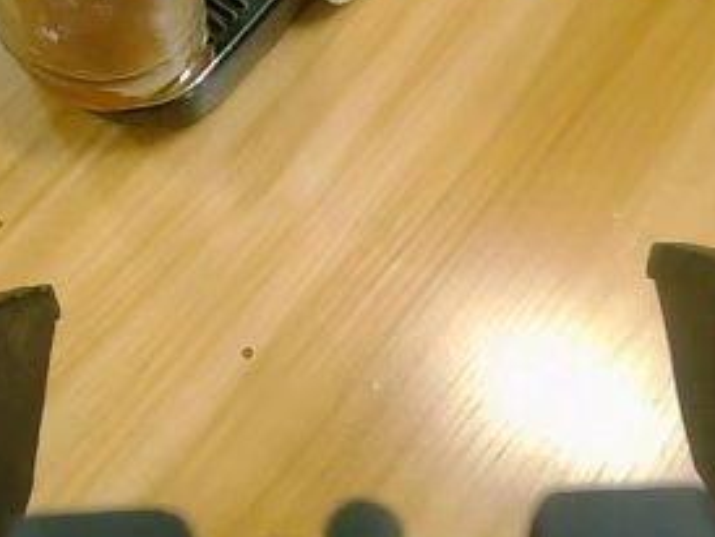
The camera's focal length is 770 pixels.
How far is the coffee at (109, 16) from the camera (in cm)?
21.4
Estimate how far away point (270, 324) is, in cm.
26.6
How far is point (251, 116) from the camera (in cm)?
28.6
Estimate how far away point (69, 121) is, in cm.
27.9
